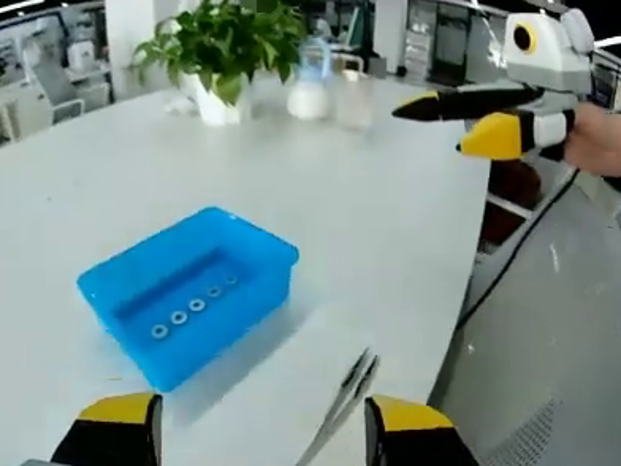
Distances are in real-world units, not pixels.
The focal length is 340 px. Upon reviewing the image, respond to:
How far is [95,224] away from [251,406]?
33.4cm

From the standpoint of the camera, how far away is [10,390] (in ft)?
0.583

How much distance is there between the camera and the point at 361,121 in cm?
74.5

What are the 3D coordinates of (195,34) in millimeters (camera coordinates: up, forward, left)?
(421, 581, 228)

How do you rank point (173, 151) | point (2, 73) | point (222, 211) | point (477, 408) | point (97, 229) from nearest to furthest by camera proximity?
point (477, 408), point (222, 211), point (97, 229), point (173, 151), point (2, 73)

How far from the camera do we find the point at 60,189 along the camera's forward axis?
1.519ft

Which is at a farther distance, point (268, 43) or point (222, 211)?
point (268, 43)

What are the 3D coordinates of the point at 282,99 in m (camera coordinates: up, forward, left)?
(0.427, 1.003, 0.080)

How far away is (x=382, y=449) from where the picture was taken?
2.92 inches

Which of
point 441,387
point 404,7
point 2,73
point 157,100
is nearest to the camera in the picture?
point 441,387

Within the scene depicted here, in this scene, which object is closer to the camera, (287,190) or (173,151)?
(287,190)

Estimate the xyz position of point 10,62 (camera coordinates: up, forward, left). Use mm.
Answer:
(2470, 2776, 4098)

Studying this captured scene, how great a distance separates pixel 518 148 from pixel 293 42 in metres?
0.616

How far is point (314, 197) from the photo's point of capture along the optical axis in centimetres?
48.8

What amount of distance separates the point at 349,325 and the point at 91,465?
263mm

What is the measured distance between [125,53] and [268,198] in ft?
9.987

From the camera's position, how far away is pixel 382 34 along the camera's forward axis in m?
5.154

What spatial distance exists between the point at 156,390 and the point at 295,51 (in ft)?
2.393

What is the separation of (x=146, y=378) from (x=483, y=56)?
6.503m

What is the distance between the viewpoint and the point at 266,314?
0.300m

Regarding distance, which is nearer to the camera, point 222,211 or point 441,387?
point 441,387

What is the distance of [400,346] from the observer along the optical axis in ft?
0.928

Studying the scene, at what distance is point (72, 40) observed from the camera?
11.001ft
